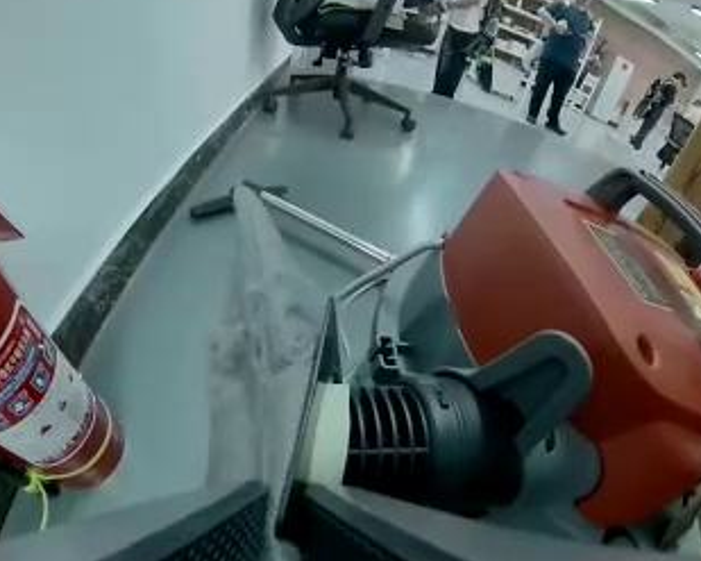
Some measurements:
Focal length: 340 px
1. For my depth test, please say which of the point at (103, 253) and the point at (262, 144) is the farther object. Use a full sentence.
Of the point at (103, 253) and the point at (262, 144), the one sitting further away is the point at (262, 144).
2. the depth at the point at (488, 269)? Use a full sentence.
From the lens, the point at (488, 269) is about 17.5 cm away.
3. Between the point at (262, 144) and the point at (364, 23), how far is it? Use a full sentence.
Taking depth into account, the point at (364, 23) and the point at (262, 144) are 57.6 cm apart.
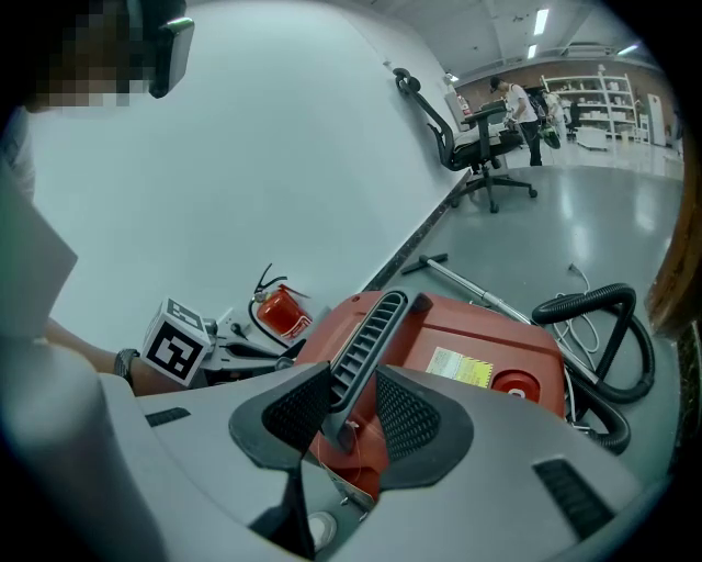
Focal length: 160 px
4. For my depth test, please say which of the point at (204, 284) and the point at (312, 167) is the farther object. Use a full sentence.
Of the point at (204, 284) and the point at (312, 167), the one sitting further away is the point at (312, 167).
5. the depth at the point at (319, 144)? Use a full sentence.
From the lens, the point at (319, 144) is about 58.5 cm away.
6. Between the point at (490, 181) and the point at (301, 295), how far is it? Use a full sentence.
Taking depth into account, the point at (301, 295) and the point at (490, 181) are 151.7 cm apart.
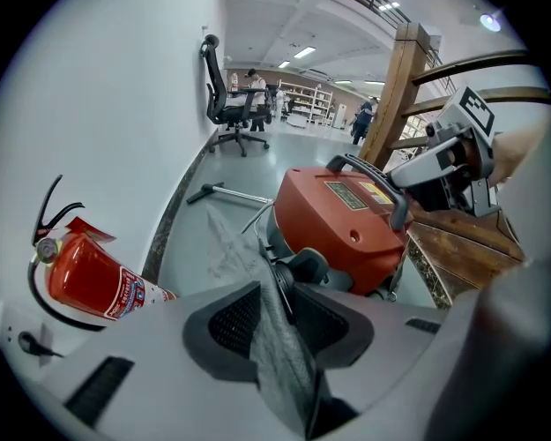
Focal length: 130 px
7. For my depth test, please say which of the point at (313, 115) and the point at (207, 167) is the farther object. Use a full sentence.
Of the point at (313, 115) and the point at (207, 167), the one sitting further away is the point at (313, 115).
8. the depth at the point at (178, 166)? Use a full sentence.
From the lens, the point at (178, 166) is about 67.7 cm away.
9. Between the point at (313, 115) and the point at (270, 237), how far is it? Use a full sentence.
Taking depth into account, the point at (270, 237) and the point at (313, 115) are 593.7 cm apart.
